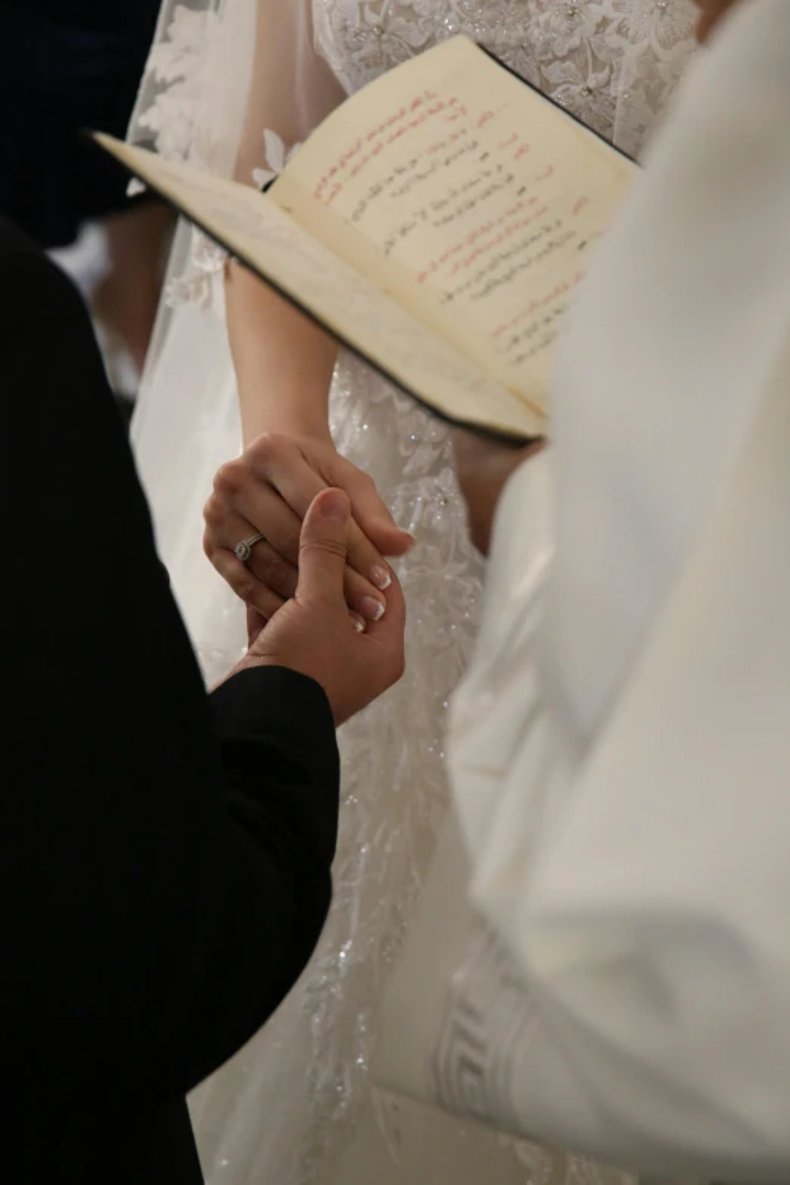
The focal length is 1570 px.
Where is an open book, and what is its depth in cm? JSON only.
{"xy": [429, 229], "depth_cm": 78.5}
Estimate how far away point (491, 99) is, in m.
0.814
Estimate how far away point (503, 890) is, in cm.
60.0
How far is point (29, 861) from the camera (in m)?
0.595
